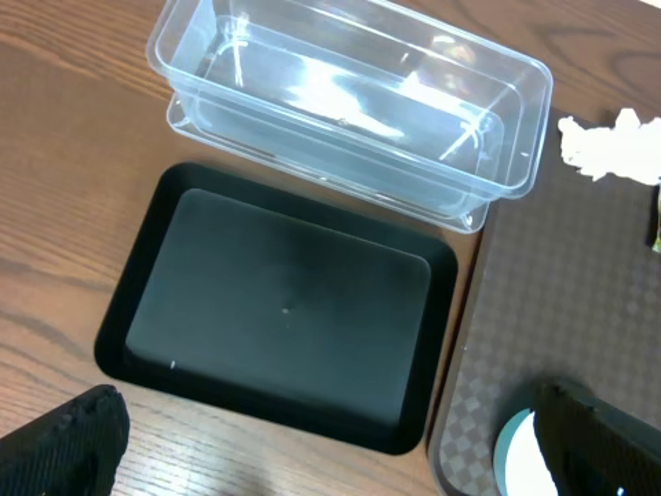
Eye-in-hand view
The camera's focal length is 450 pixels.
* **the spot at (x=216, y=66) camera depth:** 44.5 centimetres.
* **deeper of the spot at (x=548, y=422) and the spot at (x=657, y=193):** The spot at (x=657, y=193).
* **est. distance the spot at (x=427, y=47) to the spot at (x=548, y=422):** 38.4 centimetres.
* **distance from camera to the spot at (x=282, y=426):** 37.6 centimetres.
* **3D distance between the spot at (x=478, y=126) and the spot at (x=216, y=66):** 27.4 centimetres.
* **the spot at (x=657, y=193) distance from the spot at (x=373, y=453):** 40.8 centimetres.
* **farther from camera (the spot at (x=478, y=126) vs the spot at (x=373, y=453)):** The spot at (x=478, y=126).
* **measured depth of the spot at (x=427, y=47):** 40.3 centimetres.
